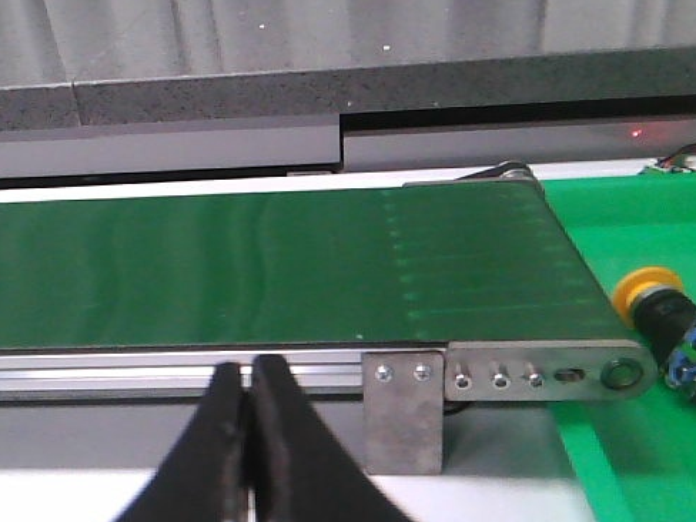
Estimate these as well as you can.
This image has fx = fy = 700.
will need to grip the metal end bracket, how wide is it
1.3 in
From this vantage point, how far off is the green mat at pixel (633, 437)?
12.4 in
